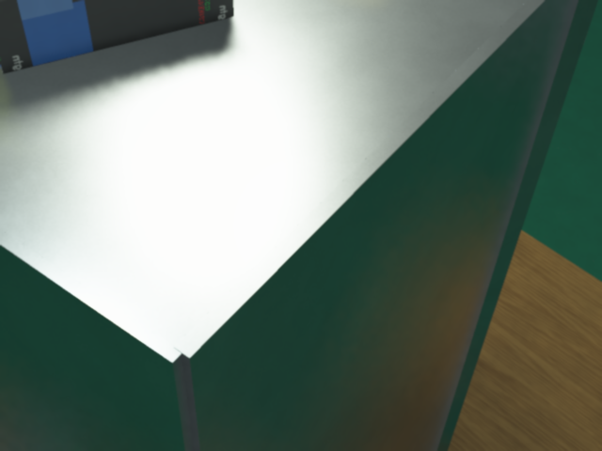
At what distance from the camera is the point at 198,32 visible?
317mm

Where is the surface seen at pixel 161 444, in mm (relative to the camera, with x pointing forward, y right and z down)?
(262, -44, 69)

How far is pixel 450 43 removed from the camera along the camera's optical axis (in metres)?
0.317

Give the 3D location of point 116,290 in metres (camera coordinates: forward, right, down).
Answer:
(0.232, -0.051, 0.018)

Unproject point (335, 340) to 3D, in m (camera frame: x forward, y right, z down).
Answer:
(0.317, 0.013, 0.044)

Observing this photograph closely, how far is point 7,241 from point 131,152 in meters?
0.050

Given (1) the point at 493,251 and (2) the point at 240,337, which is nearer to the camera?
(2) the point at 240,337

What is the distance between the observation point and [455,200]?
14.52 inches

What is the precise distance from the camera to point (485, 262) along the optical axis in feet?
1.621

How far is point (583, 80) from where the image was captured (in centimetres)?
246.2

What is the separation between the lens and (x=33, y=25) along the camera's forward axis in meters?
0.287

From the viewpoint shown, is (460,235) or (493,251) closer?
(460,235)

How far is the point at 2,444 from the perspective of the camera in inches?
16.07

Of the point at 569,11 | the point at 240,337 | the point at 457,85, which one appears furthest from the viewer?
the point at 569,11

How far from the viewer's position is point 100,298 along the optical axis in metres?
0.230

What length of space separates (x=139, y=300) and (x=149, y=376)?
0.022 metres

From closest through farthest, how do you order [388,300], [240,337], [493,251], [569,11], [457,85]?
[240,337] → [457,85] → [388,300] → [569,11] → [493,251]

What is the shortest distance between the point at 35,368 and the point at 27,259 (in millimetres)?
72

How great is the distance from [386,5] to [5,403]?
0.228 meters

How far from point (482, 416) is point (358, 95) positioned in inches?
29.03

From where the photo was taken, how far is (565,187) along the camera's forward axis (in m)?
2.151

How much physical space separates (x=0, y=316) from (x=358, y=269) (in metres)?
0.124
